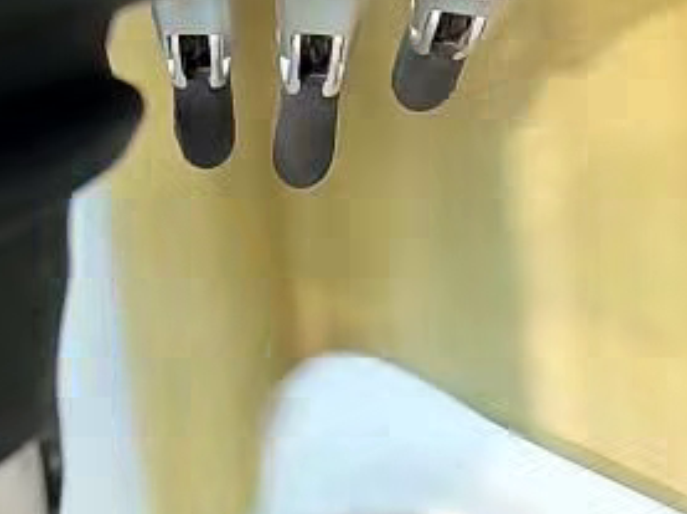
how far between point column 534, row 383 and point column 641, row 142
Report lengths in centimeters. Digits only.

7.2

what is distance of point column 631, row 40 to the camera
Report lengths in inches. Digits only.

5.8

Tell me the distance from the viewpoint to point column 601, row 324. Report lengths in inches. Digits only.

6.9

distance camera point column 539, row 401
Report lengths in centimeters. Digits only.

20.1

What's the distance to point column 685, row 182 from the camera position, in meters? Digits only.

0.150

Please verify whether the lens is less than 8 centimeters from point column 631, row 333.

no

